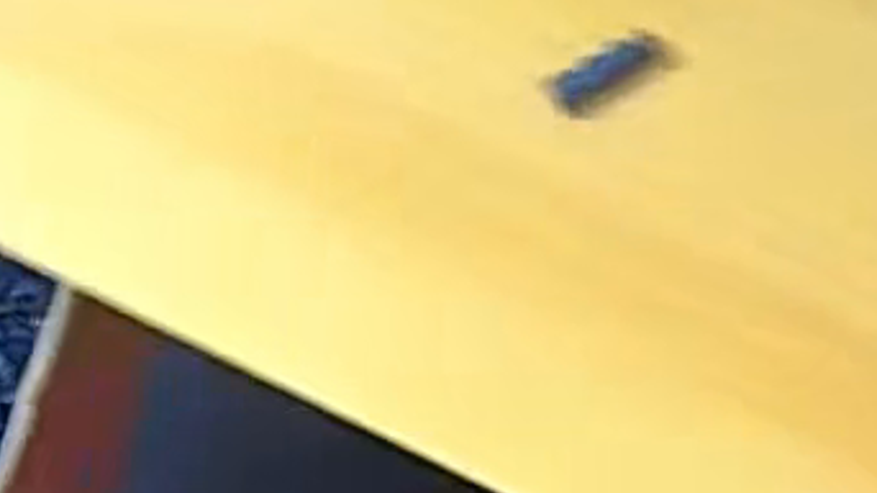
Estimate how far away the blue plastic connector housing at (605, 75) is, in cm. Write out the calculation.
Edge pixels: (553, 105), (661, 40)
Actual span ≈ 2.6 cm
Apparent span = √((661 - 553)² + (105 - 40)²) = 126 px
Focal length ≈ 1460 px
Distance = focal length · actual span / apparent span = 1460 · 2.6 / 126 = 30.1 cm
